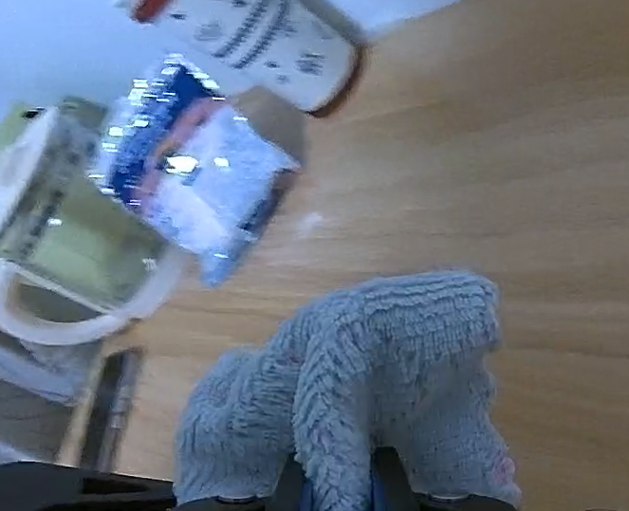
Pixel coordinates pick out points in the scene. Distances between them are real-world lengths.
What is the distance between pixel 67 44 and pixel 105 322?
27.4 cm

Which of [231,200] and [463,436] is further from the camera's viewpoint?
[231,200]

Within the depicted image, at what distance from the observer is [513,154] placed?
15.83 inches

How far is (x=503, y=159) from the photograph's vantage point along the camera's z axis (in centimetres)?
40.8

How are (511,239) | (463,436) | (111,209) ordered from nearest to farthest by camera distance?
(463,436) < (511,239) < (111,209)

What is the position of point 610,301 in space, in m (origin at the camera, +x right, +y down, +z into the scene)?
(0.133, 0.020, 0.298)

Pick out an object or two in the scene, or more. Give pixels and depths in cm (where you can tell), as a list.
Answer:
- pale green jug [40,228]: 54.8 cm
- pink underside [381,370]: 12.4 cm
- foil packet [192,167]

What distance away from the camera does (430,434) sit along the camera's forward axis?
0.430 ft

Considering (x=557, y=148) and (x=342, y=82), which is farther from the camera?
(x=342, y=82)

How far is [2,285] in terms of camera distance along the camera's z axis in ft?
1.974

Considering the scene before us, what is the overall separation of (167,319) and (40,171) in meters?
0.190

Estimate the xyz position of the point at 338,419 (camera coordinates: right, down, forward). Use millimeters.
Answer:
(4, 27, 113)

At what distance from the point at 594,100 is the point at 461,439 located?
0.951 feet

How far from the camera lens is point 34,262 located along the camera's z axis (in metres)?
0.562

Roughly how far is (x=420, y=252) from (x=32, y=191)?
314mm

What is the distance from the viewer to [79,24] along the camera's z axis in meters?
0.610

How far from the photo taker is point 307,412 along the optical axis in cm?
11.5

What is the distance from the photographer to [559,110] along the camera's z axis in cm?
38.7
